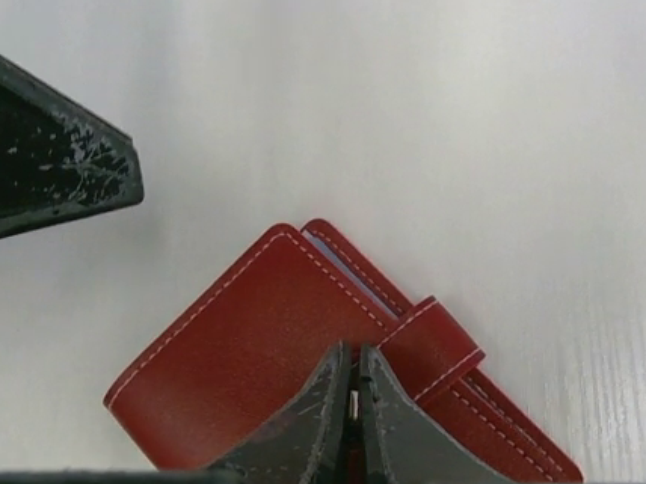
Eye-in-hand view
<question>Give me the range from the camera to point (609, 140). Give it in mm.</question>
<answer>The depth is 167 millimetres.</answer>
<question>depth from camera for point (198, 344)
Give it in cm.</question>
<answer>Roughly 16.2 centimetres.</answer>
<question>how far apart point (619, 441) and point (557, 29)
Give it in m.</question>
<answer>About 0.123 metres apart.</answer>
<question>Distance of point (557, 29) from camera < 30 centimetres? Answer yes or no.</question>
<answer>Yes</answer>
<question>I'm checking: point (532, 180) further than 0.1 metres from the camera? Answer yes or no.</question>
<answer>Yes</answer>
